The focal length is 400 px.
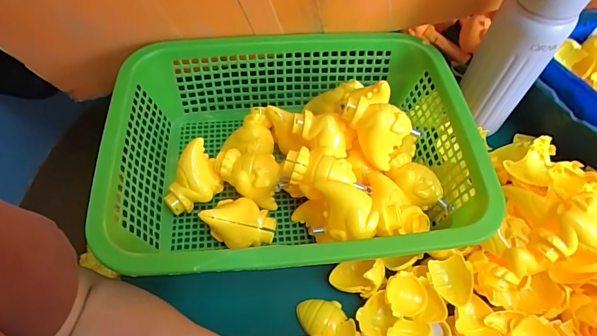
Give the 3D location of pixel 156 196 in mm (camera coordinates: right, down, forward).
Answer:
(-148, 30, 415)

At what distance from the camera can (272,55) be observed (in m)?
0.451

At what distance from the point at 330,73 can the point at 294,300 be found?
26.4 cm

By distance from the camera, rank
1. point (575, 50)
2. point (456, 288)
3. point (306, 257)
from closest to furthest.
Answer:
point (306, 257), point (456, 288), point (575, 50)

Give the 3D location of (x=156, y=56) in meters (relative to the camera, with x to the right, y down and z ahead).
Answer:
(-0.154, -0.121, 0.430)

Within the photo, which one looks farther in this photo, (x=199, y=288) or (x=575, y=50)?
(x=575, y=50)

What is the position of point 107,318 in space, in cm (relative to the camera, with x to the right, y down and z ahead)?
(-14.0, 11.1, 29.0)

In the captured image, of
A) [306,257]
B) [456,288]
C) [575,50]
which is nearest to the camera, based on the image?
[306,257]

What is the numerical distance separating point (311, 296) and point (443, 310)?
0.395 ft

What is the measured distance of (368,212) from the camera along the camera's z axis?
0.335m

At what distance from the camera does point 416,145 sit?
44.7 centimetres

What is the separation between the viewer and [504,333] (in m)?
0.348

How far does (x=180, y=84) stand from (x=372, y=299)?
0.315 metres

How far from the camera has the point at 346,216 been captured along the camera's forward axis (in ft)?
1.103

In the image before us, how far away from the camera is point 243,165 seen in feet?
1.287

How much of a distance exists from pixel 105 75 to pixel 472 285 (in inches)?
18.12

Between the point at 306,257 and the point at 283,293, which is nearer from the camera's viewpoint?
the point at 306,257

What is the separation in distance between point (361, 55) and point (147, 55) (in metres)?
0.239

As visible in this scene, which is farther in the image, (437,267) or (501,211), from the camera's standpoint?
(437,267)

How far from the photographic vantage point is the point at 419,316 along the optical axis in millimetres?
362

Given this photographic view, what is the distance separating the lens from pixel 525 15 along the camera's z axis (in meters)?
0.352

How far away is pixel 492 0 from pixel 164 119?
0.386 meters

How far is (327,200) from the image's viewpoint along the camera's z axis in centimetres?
34.5
